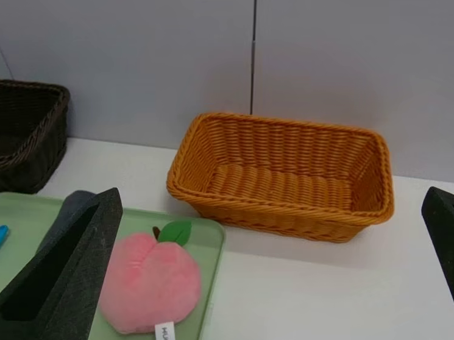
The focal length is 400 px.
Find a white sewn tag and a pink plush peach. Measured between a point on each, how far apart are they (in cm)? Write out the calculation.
White sewn tag: at (164, 328), depth ≈ 42.6 cm
Pink plush peach: at (150, 292), depth ≈ 42.0 cm
Difference across the image ≈ 4.3 cm
Depth difference = 42.6 − 42.0 = 0.6 cm
Distance = √(difference across the image² + depth difference²) = √(4.3² + 0.6²) = 4.3 cm
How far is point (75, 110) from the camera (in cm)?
68.2
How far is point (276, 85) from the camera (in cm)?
58.2
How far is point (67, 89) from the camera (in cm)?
65.2
